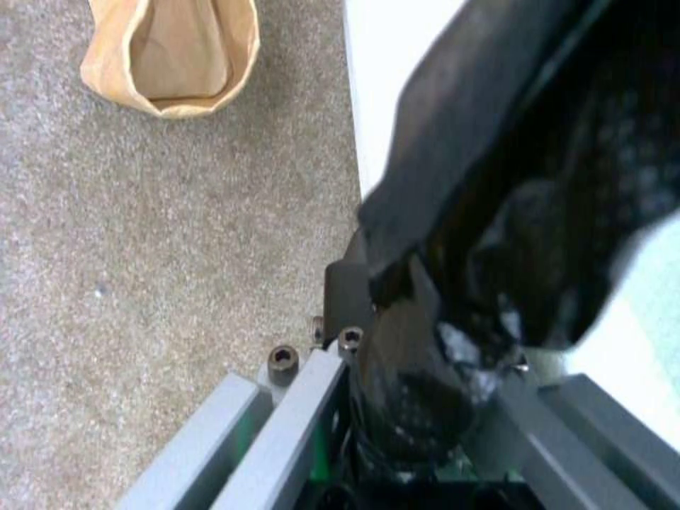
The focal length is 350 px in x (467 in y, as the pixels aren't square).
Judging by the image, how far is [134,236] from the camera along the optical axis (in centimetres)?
23.9

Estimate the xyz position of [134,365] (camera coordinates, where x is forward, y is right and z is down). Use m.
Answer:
(0.244, -0.146, 0.059)

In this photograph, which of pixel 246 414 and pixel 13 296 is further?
pixel 13 296

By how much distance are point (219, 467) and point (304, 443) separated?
0.65 inches

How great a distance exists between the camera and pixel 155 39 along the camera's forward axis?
0.727ft

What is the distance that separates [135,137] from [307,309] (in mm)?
156

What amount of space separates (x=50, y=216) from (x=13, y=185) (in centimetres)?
2.3

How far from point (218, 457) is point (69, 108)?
23.9 centimetres

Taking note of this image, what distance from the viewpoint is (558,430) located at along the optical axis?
0.219 feet

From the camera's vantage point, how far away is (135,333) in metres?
0.243

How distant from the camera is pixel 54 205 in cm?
22.2

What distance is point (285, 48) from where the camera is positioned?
0.266m

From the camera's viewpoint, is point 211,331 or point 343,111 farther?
point 343,111

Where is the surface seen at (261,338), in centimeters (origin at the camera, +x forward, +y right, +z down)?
(27.4, -6.1, 5.0)

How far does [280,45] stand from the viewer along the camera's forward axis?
26.4 cm

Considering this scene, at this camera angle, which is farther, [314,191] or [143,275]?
[314,191]

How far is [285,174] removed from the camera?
272 millimetres

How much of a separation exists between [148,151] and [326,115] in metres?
0.134

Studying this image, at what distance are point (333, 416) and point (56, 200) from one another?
0.237 metres

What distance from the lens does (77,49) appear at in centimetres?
22.0

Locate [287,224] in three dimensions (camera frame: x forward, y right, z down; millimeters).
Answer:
(275, -41, -18)
